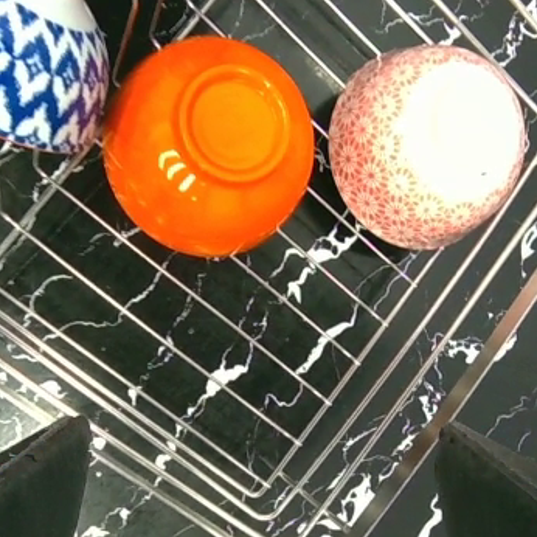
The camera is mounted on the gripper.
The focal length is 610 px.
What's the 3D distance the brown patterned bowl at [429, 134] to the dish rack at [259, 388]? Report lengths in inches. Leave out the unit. 6.8
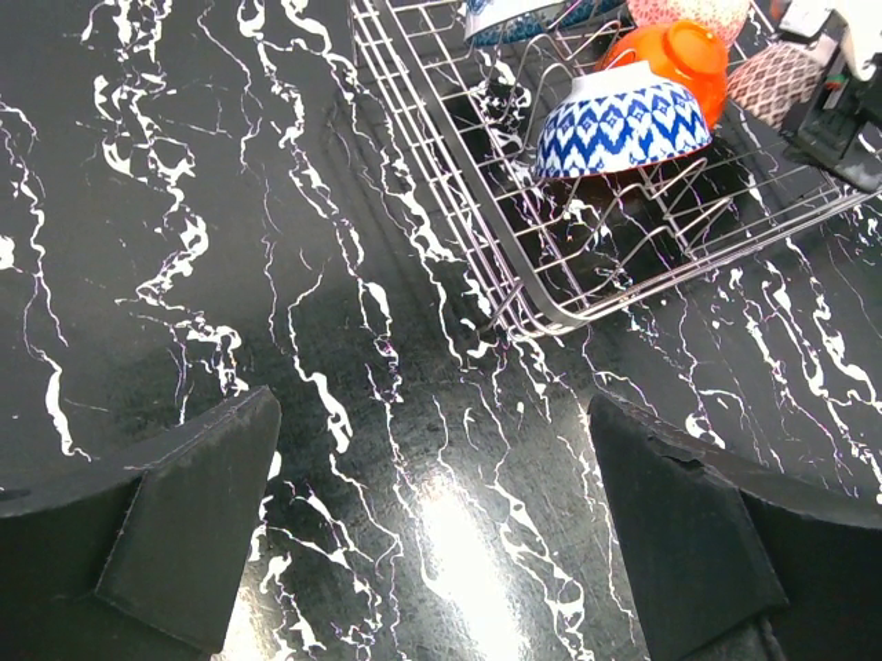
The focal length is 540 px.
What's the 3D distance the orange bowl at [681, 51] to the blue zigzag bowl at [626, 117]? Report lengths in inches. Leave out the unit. 5.0
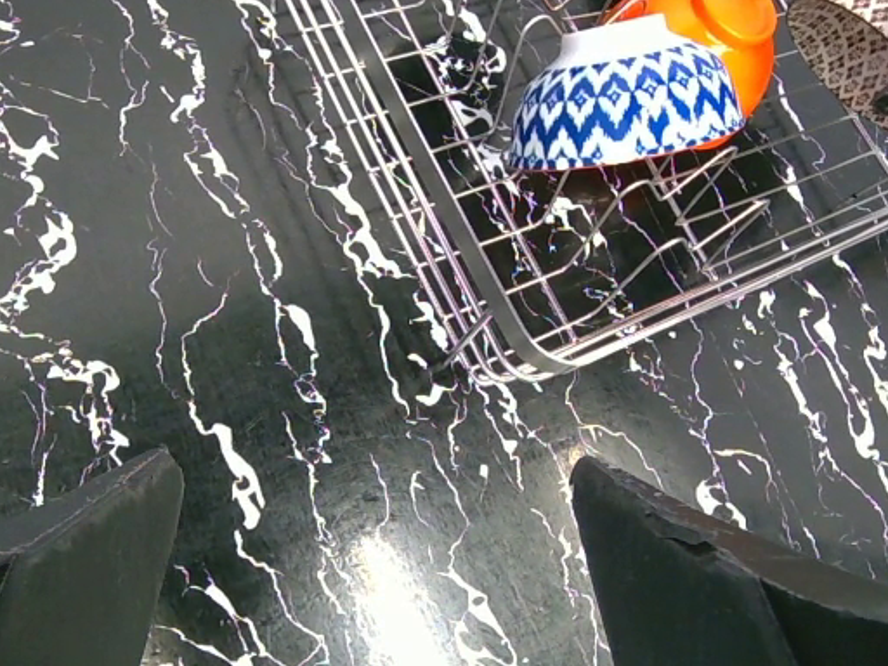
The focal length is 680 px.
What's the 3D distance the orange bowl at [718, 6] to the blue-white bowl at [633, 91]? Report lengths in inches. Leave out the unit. 5.2
